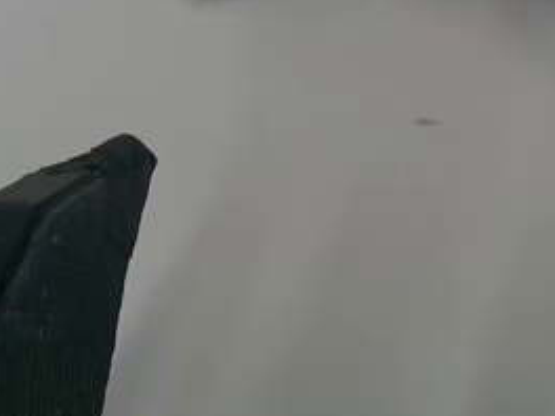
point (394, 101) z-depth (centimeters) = 22.7
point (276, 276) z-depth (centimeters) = 19.5
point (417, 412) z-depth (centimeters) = 17.7
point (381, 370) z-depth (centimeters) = 18.2
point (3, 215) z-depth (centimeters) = 7.8
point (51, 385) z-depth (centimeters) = 7.7
